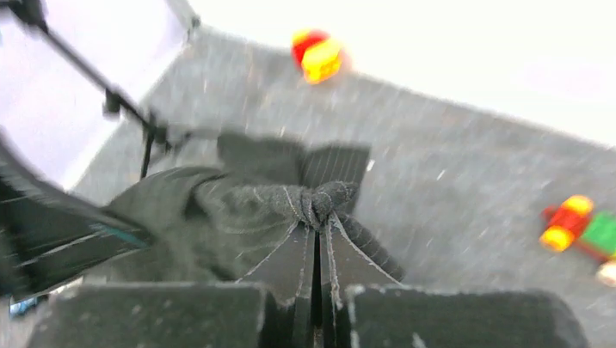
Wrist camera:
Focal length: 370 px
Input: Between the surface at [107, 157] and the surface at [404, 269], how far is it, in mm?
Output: 542 millimetres.
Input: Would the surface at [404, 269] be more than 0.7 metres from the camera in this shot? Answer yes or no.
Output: No.
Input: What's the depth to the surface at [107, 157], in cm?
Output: 67.2 centimetres.
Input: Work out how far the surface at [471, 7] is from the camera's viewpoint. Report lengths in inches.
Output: 17.2 inches.
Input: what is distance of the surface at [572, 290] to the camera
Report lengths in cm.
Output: 40.2 centimetres.
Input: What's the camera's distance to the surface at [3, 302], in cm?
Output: 21.6 centimetres.
